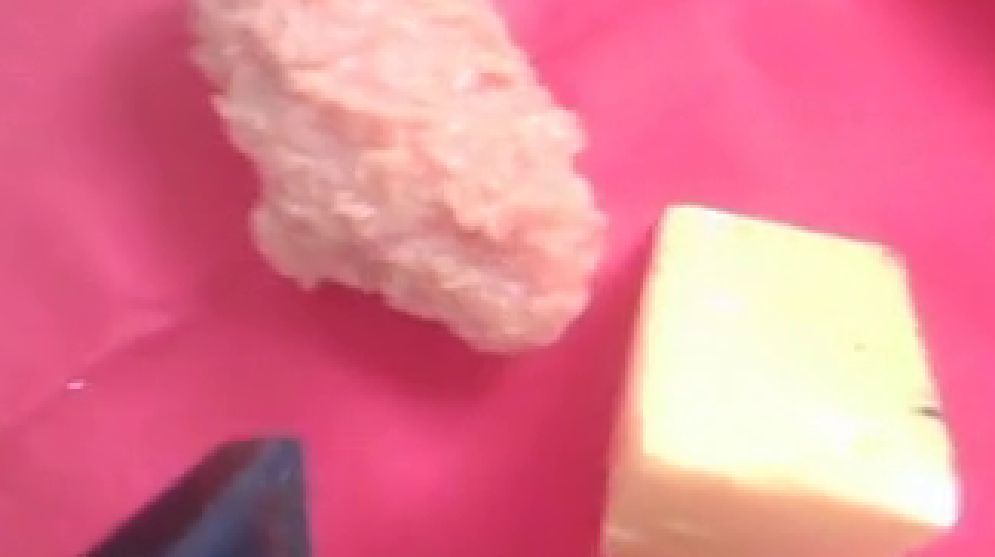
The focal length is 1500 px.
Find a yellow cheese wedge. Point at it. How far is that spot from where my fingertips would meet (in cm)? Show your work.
Where the fingertips would meet: pixel (707, 553), depth ≈ 12.0 cm
Yellow cheese wedge: pixel (785, 463), depth ≈ 15.3 cm
Forward = object depth - fingertip depth = 15.3 - 12.0 = 3.3 cm
Right of the fingertips ≈ 0.8 cm
Down from the fingertips ≈ 0.0 cm
Total distance = √(forward² + right² + down²) = √(3.3² + 0.8² + 0.0²) = 3.4 cm
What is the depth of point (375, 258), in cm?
19.1
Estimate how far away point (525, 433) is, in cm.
20.7
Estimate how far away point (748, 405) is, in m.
0.16
